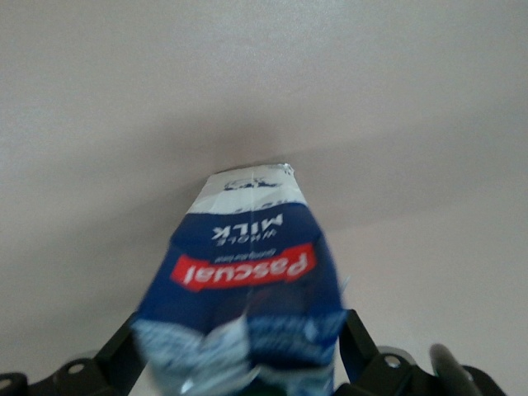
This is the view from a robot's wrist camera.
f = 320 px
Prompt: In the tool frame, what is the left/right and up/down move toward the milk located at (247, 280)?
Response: 4 millimetres right and 37 millimetres up

